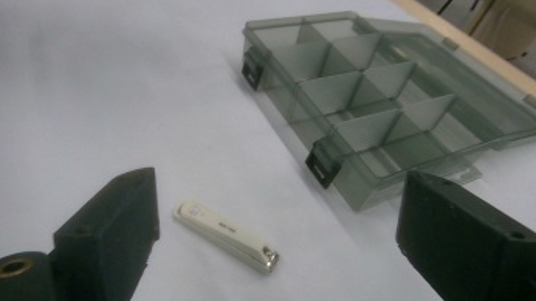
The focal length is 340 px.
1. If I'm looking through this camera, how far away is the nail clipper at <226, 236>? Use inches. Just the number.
8
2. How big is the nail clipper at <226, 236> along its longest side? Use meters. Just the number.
0.07
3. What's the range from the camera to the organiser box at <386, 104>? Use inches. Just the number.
10
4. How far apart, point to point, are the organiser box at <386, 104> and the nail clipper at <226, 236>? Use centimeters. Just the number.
16
